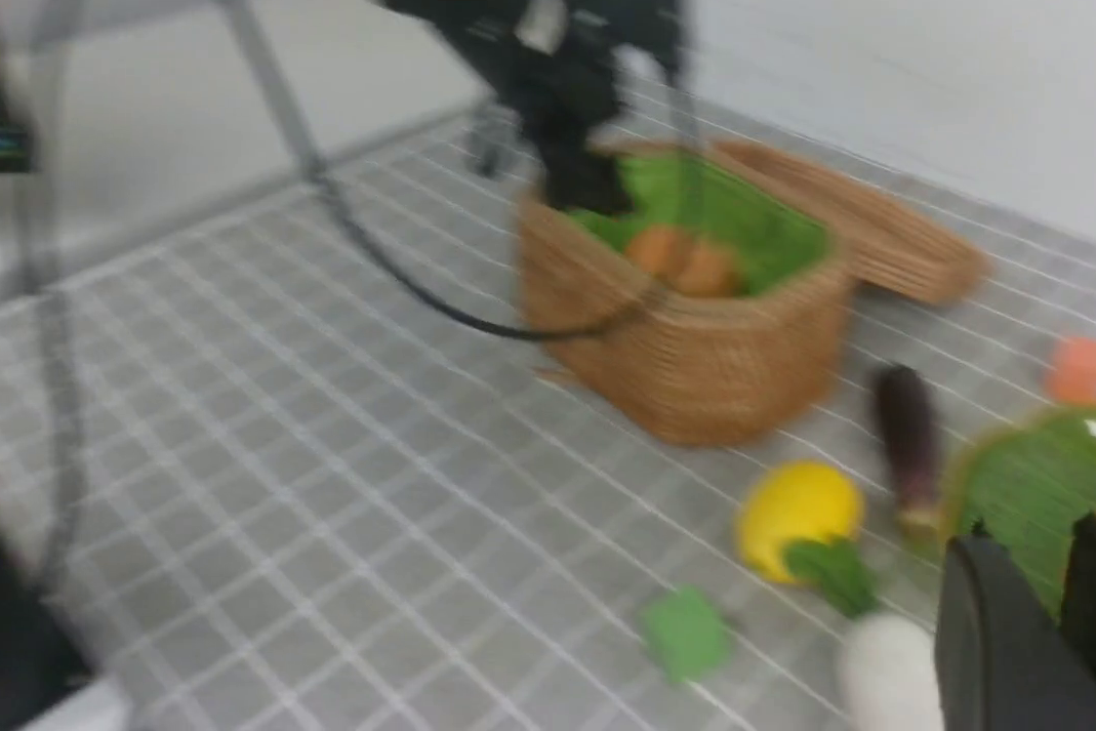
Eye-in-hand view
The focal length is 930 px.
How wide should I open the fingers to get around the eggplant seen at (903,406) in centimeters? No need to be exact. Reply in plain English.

Approximately 4 cm.

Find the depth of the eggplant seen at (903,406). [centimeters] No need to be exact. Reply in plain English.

The camera is 65 cm from the eggplant seen at (903,406).

